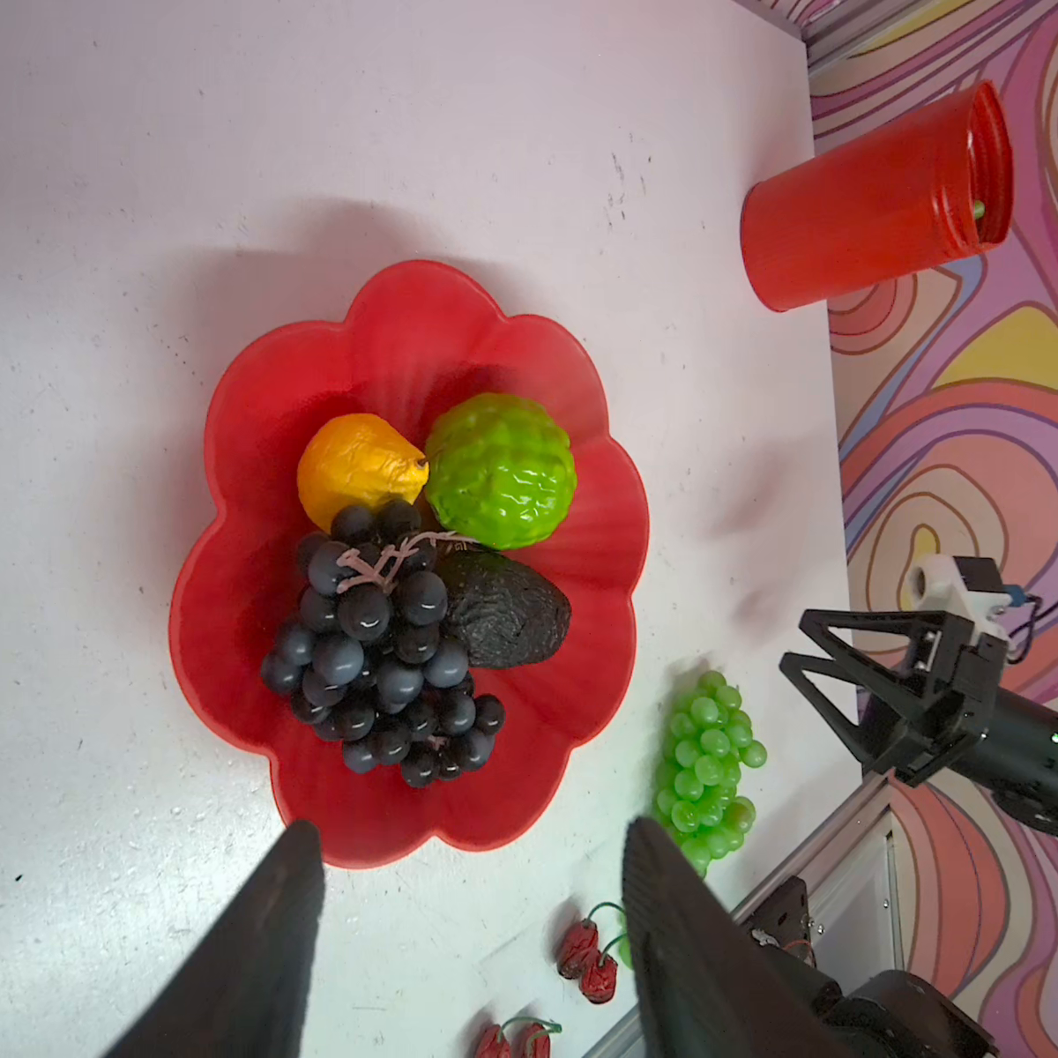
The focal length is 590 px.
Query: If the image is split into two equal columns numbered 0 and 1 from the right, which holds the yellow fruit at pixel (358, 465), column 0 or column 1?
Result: column 1
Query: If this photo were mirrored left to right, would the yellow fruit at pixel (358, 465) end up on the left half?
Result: no
